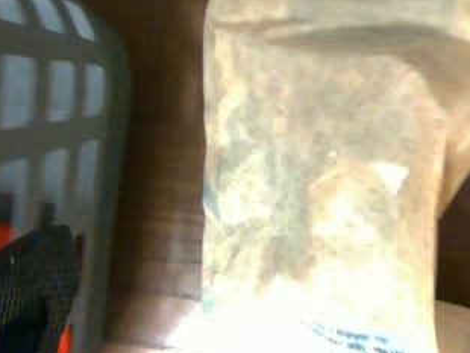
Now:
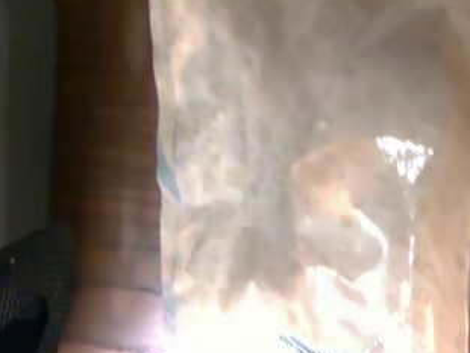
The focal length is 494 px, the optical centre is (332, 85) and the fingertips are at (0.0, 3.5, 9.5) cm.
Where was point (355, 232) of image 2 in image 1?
[355, 231]
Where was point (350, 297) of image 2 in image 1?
[353, 281]
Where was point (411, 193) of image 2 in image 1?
[394, 200]
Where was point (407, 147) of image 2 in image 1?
[391, 168]
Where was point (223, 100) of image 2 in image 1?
[258, 141]
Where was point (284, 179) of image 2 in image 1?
[303, 195]
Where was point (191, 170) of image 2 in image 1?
[231, 194]
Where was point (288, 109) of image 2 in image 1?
[307, 144]
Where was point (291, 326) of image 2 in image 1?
[308, 307]
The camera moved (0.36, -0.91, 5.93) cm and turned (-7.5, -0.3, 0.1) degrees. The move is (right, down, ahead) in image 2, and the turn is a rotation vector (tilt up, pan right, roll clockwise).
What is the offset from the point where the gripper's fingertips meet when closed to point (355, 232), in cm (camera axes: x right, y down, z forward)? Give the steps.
In image 1: (355, 231)
Lens distortion: small
Without the rotation = (355, 231) rotated by (7.5, 0.3, -0.1) degrees = (357, 163)
Parallax in y = 163 - 232 = -69 px
Pixels from centre = 163 - 85 = 78 px
Depth = (focal length × move down - pixels from centre × move ahead) / parallax = (494 × (-0.91) - 78 × 5.93) / (-69) = (-449.54 - 462.54) / (-69) = -912.08 / (-69) = 13.2 cm
Right of the camera = (x - centre x) × depth / focal length = (355 - 332) × 13.2 / 494 = 0.6 cm
Down from the camera = (y - centre y) × depth / focal length = (232 - 85) × 13.2 / 494 = 3.9 cm
Offset = (right, down, depth) - fingertips = (0.6, 3.9, 13.2) - (0.0, 3.5, 9.5) = (0.6, 0.4, 3.7) cm
Between the fingers? no
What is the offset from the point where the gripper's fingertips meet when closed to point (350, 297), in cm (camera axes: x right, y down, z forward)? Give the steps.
In image 1: (353, 281)
Lens distortion: small
Without the rotation = (353, 281) rotated by (7.5, 0.3, -0.1) degrees = (355, 209)
Parallax in y = 209 - 297 = -88 px
Pixels from centre = 209 - 85 = 124 px
Depth = (focal length × move down - pixels from centre × move ahead) / parallax = (494 × (-0.91) - 124 × 5.93) / (-88) = (-449.54 - 735.32) / (-88) = -1184.86 / (-88) = 13.5 cm
Right of the camera = (x - centre x) × depth / focal length = (350 - 332) × 13.5 / 494 = 0.5 cm
Down from the camera = (y - centre y) × depth / focal length = (297 - 85) × 13.5 / 494 = 5.8 cm
Offset = (right, down, depth) - fingertips = (0.5, 5.8, 13.5) - (0.0, 3.5, 9.5) = (0.5, 2.3, 4.0) cm
Between the fingers? no
